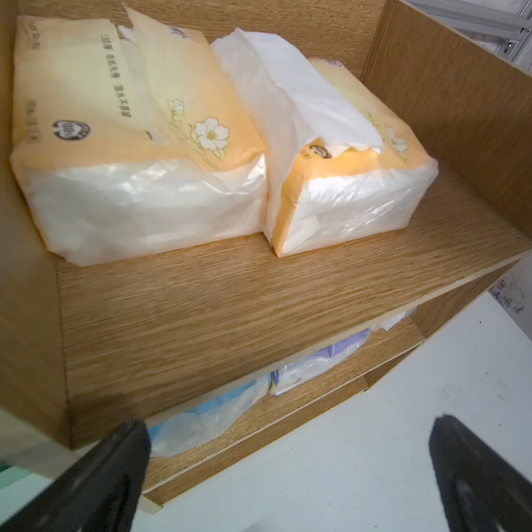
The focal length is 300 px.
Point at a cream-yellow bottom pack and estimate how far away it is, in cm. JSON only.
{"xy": [141, 176], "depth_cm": 11.2}
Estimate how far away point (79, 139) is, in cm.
10.9
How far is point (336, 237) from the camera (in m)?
0.165
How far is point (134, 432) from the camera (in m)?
0.087
